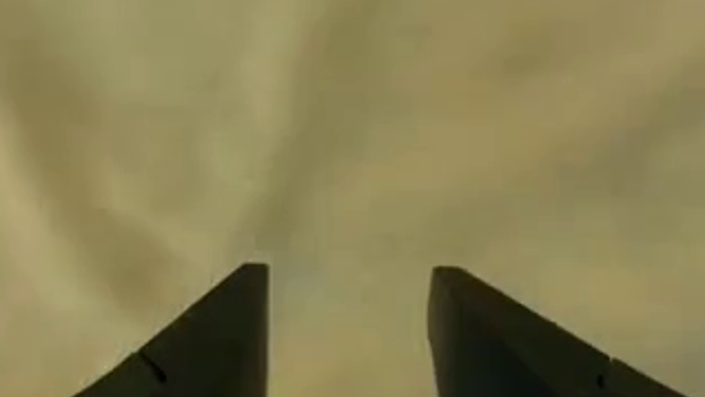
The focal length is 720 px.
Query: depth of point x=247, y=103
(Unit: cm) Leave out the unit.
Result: 14.3
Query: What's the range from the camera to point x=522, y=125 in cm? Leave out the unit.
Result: 13.8
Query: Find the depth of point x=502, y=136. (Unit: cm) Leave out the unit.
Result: 13.8
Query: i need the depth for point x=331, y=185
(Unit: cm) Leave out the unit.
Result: 14.2
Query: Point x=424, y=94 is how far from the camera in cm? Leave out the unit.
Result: 13.9
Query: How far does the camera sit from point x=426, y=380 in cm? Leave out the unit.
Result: 14.3
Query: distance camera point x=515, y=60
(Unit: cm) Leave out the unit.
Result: 13.7
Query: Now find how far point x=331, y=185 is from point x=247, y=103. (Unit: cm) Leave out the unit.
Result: 2.4
